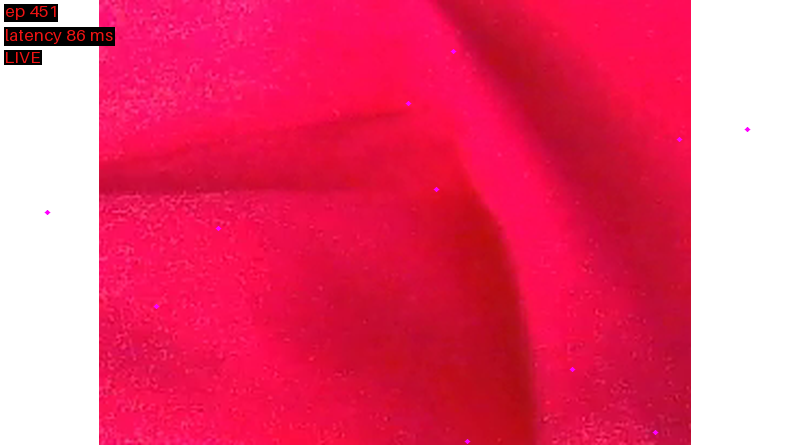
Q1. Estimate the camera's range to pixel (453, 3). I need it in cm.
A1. 11.9cm

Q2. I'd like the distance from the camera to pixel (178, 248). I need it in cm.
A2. 12.1cm

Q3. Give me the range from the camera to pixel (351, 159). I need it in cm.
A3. 12.6cm

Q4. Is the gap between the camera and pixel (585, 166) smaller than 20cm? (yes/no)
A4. Yes

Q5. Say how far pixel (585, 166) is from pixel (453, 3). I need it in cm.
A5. 3.2cm

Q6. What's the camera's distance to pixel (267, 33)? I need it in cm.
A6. 12.6cm

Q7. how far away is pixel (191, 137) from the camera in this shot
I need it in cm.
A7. 13.2cm

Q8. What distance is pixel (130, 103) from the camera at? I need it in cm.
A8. 13.3cm

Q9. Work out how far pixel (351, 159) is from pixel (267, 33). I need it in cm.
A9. 2.2cm

